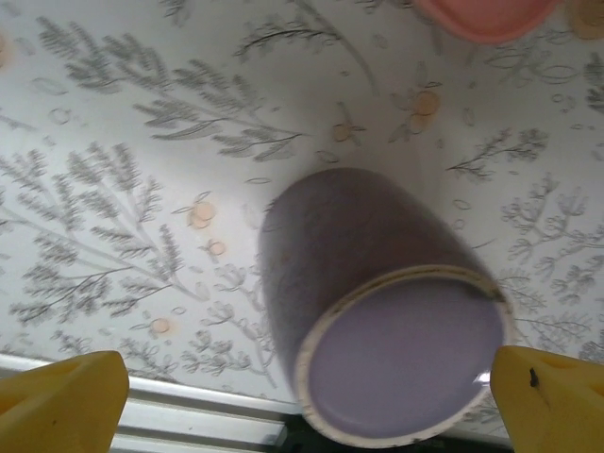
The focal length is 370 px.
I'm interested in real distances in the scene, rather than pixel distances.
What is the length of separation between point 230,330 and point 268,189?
0.08m

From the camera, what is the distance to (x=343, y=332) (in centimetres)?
10.7

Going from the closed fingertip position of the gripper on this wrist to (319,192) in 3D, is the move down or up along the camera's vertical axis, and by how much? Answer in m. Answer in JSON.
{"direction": "up", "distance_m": 0.050}

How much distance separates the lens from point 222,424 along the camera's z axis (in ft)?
0.75

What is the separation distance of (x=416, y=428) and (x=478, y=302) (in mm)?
52

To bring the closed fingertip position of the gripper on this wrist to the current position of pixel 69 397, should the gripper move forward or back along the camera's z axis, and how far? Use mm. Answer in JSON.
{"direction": "back", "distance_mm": 20}

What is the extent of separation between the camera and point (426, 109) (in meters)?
0.17

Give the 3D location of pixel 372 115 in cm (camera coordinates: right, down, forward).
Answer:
(3.1, -5.1, 16.9)

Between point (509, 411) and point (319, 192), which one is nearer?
point (509, 411)

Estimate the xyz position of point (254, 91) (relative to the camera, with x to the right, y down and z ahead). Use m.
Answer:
(-0.022, -0.058, 0.157)

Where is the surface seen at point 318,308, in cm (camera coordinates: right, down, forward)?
(0.4, 2.3, 10.6)

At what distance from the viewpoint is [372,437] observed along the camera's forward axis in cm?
12.5

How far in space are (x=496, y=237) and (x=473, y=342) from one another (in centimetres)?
11.0

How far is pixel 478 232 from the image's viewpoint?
0.20 metres

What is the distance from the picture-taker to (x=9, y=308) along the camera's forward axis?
176 millimetres

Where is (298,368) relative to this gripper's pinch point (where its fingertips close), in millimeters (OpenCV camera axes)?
(-3, 6, 14)

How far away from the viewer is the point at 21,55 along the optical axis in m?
0.14

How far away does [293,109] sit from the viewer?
6.39 inches

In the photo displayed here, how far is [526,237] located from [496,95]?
8.6cm

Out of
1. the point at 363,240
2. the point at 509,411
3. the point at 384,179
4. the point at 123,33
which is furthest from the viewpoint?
the point at 384,179

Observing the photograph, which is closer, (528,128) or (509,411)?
(509,411)

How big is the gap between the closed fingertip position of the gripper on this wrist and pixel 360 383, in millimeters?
32

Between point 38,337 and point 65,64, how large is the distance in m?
0.13

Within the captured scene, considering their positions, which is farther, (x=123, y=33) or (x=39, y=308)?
(x=39, y=308)

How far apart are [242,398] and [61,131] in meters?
0.17

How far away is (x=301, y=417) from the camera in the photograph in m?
0.24

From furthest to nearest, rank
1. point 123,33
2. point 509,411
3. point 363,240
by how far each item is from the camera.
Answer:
point 123,33 → point 363,240 → point 509,411
